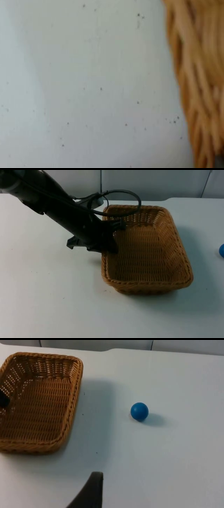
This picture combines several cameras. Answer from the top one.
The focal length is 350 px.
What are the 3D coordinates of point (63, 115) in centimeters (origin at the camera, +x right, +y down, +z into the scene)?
(-1.7, 1.1, 12.1)

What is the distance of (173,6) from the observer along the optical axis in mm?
122

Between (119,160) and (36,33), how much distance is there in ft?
0.183

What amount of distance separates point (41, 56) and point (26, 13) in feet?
0.048

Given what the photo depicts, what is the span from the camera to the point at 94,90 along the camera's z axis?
12.7 centimetres

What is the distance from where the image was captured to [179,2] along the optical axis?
0.120m

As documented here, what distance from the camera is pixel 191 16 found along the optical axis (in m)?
0.120

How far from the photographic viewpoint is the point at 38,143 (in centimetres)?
11.7

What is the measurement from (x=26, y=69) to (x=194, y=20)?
5.9cm

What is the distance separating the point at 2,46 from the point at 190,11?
0.207ft

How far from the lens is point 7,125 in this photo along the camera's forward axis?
11.2cm

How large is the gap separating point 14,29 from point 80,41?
2.3 cm

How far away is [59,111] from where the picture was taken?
12.1 cm

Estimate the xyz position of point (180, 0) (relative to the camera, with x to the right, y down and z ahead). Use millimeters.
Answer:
(24, -29, 119)

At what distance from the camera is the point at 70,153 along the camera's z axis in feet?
0.403

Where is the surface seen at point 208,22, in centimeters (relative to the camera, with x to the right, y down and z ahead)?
(3.2, -2.0, 11.4)

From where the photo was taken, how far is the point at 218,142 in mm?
120

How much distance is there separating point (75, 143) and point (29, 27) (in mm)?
43
